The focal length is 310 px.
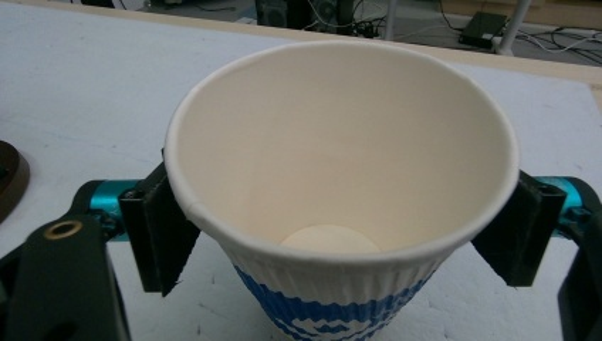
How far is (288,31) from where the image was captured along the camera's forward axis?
34.5 centimetres

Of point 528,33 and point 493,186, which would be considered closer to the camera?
point 493,186

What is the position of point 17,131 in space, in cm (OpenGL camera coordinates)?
(-21.0, 2.8, -22.7)

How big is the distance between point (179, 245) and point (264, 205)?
3.3 cm

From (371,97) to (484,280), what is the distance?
99 millimetres

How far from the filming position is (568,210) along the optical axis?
0.072 metres

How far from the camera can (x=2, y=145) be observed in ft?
0.640

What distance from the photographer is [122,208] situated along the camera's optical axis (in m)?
0.068

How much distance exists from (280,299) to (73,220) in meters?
0.045

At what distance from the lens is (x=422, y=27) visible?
1.953 meters

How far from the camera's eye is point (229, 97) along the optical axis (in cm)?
8.5

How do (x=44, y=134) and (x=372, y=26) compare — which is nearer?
(x=44, y=134)

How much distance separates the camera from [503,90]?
0.792ft

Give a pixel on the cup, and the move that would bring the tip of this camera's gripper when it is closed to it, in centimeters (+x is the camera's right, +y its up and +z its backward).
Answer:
(341, 176), offset (0.6, 0.4, -0.4)

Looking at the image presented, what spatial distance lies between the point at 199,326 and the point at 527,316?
0.132 meters

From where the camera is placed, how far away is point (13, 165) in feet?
0.598

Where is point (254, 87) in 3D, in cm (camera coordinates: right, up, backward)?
(-1.3, 2.4, -9.0)

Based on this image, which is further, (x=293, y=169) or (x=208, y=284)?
(x=208, y=284)
